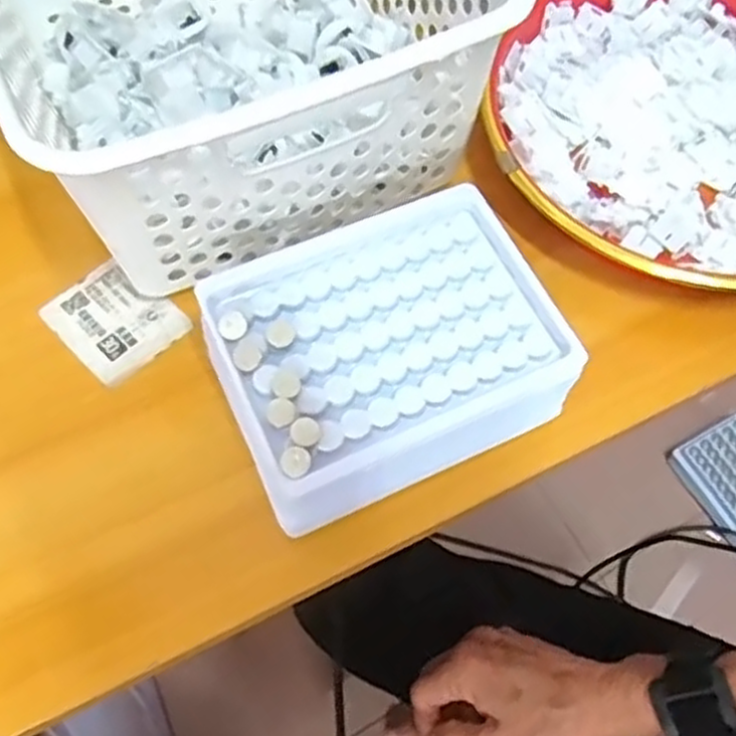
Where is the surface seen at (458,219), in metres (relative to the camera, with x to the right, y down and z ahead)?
(0.040, -0.065, 0.333)

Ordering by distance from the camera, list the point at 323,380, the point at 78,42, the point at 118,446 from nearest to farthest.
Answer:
the point at 323,380, the point at 118,446, the point at 78,42

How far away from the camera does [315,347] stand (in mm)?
302

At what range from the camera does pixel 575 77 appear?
410 mm

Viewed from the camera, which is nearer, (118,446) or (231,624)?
(231,624)

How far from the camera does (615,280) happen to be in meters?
0.373

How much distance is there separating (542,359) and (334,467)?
9.5 cm

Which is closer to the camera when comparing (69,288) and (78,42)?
(69,288)

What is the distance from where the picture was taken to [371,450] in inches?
11.31

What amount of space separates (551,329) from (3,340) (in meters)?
0.247

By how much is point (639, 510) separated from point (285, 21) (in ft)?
2.111

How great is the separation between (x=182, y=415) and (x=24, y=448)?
68 millimetres

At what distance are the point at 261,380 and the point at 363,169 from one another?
11.1 cm

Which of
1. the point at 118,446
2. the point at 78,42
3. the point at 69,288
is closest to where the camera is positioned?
the point at 118,446

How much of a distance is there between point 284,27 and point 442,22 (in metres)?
0.095

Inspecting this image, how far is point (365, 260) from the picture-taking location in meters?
0.322

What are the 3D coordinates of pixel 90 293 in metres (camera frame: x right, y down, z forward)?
(-0.133, -0.036, 0.366)

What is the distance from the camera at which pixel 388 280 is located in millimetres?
318

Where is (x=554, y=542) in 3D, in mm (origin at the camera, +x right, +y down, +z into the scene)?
(201, 188, 821)

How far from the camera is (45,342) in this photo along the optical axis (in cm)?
35.3

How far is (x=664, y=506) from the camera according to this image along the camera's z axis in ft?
2.755

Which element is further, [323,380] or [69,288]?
[69,288]

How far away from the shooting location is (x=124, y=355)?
1.150 ft
